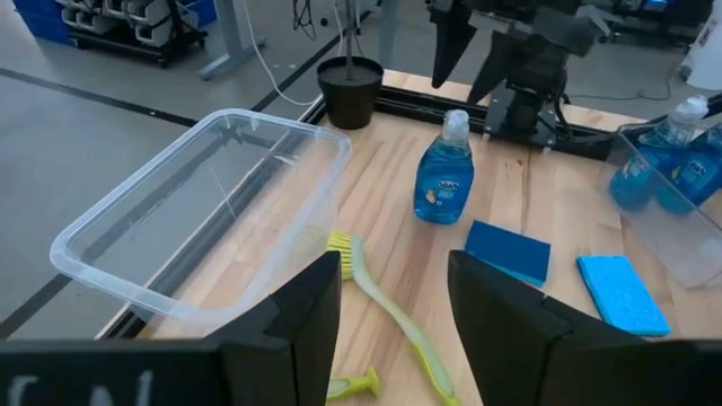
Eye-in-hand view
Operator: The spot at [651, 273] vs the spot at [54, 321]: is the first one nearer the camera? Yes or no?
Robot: Yes.
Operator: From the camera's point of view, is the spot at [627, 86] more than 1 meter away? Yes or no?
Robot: Yes.
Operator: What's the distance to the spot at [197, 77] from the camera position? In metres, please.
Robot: 2.60 meters.
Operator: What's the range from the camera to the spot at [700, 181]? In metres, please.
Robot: 0.51 meters.
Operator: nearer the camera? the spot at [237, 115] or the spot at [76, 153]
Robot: The spot at [237, 115].
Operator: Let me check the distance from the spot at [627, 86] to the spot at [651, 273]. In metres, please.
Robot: 2.93 meters.
